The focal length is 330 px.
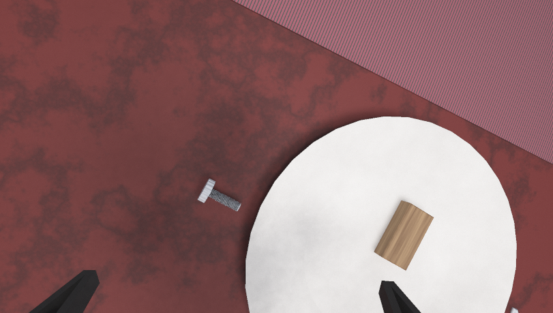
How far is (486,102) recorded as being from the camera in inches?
40.46

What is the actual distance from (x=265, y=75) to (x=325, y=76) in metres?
0.054

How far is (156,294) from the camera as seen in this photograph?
0.268 metres

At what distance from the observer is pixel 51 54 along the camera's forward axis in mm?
247

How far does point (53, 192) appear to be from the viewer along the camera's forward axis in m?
0.250

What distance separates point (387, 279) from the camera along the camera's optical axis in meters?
0.304

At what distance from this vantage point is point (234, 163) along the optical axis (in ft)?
0.908

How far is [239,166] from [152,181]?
7.1 centimetres

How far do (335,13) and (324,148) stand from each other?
77.4 centimetres

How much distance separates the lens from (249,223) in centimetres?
28.1

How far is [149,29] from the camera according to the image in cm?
26.0

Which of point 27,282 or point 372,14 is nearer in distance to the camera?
point 27,282

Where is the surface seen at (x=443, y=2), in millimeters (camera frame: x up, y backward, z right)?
(463, -986, 502)

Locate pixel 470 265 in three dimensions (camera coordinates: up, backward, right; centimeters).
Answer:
(-10.5, -31.4, 18.6)

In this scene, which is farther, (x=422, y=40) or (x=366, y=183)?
(x=422, y=40)

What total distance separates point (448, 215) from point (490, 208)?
0.121ft

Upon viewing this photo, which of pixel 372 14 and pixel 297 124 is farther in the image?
pixel 372 14
